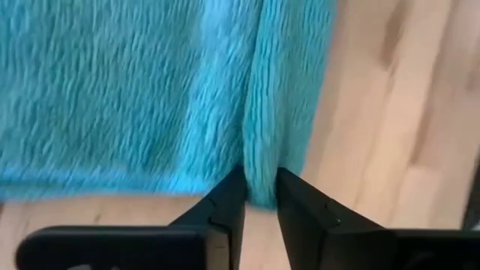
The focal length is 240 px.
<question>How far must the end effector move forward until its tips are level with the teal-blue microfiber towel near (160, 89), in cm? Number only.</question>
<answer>0.6</answer>
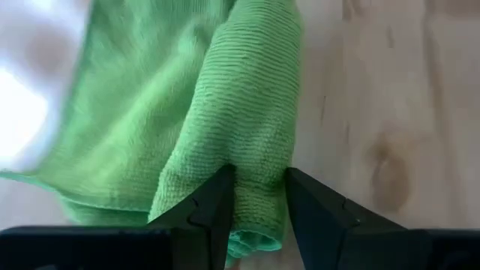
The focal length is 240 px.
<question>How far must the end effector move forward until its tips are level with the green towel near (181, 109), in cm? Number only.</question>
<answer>3.6</answer>
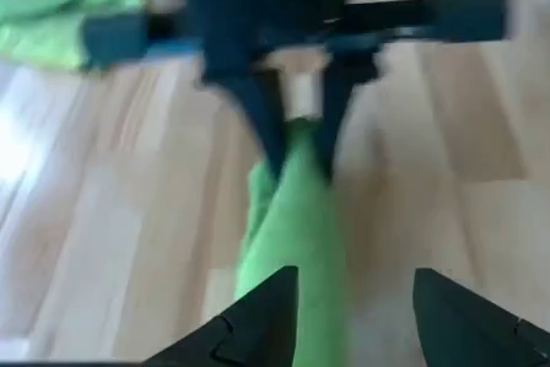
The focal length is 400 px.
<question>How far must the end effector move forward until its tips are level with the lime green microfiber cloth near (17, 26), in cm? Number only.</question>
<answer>23.3</answer>
